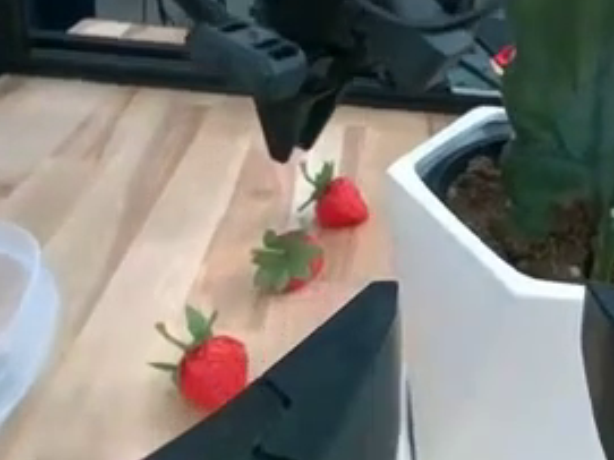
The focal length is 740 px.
Q: The surface at <125, 445> is it farther from camera than the surface at <479, 447>?
A: Yes
Q: Check if the surface at <592, 345> is closer to camera than the surface at <112, 214>.
A: Yes
Q: camera to the surface at <356, 205> longer than camera to the surface at <522, 250>?
A: Yes
Q: How much is the distance from the surface at <356, 205> to the surface at <592, 345> in cm? Roughly is fine. Spell it out.
A: Thirty-eight centimetres
Q: Compute the depth of the surface at <26, 196> in camera coordinates. [cm] Roughly is fine. Spell it out.
A: Fifty-one centimetres
Q: Straight-line distance, the surface at <112, 214> to the surface at <26, 196> in cm? Roughly is fine. Spell it out.
A: Six centimetres
